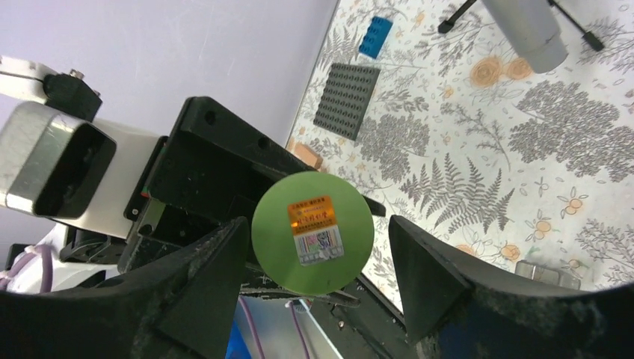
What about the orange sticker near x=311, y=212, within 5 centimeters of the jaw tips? Yes
